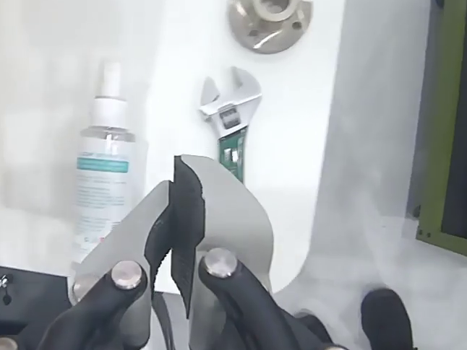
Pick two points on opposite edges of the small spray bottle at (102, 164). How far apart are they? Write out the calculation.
Actual size ≈ 3.5 cm
Opposite edges: (76, 163), (132, 166)
Size in the image = √((132 − 76)² + (166 − 163)²) = 56 px
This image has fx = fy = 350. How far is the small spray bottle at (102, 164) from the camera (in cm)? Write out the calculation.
Depth = focal length × actual size ÷ size in the image = 350 × 3.5 ÷ 56 = 21.9 cm
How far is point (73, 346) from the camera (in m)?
0.070
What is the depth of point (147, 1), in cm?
24.8
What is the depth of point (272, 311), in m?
0.076
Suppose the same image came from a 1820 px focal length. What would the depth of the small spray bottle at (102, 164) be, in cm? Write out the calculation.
Depth = focal length × actual size ÷ size in the image = 1820 × 3.5 ÷ 56 = 113.8 cm
